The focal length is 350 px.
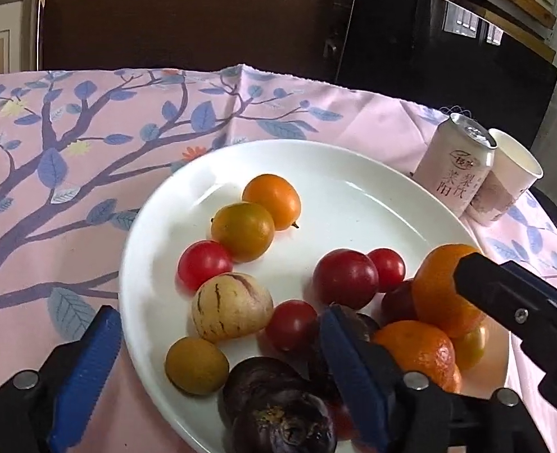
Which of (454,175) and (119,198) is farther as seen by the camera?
(454,175)

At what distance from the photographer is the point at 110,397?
0.471 feet

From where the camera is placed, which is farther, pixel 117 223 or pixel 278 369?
pixel 117 223

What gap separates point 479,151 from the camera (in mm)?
261

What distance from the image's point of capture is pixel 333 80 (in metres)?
0.963

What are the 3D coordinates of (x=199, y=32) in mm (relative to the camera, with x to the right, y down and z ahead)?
(-201, -538, 832)

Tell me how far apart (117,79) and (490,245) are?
1.471ft

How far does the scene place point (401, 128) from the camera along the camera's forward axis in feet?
1.398

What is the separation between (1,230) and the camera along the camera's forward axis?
0.609ft

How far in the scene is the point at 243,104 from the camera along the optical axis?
0.358m

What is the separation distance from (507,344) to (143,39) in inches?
39.61

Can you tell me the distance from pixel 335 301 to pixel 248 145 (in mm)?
135

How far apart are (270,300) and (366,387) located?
0.093m

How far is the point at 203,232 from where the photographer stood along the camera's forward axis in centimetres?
22.1

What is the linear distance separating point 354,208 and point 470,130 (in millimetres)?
136

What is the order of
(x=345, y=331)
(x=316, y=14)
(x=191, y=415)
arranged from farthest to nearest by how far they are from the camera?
1. (x=316, y=14)
2. (x=191, y=415)
3. (x=345, y=331)

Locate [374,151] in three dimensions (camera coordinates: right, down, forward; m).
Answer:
(0.107, -0.082, 0.367)

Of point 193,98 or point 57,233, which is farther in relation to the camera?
point 193,98

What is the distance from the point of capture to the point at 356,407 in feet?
0.274

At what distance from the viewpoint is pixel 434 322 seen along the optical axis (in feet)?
0.499

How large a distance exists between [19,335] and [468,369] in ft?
0.899

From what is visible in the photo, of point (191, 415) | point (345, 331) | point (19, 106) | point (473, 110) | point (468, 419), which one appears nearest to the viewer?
point (468, 419)

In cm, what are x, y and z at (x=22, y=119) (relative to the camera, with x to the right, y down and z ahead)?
(-25.5, -11.2, 26.9)
